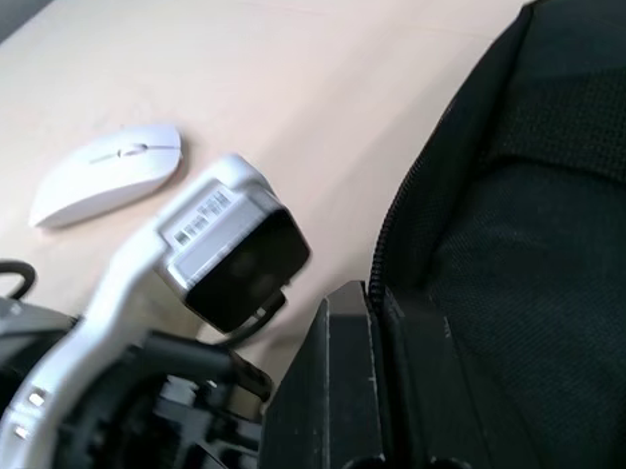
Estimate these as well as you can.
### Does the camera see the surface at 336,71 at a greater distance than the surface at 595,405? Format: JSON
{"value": true}

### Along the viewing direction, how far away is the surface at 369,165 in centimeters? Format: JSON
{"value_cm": 27.3}

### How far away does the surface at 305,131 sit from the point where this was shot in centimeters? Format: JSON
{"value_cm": 30.6}

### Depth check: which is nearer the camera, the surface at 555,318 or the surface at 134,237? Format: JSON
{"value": "surface at 555,318"}

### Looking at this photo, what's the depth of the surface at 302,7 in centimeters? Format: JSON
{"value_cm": 39.8}

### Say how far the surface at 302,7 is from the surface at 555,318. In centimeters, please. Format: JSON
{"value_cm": 35.4}

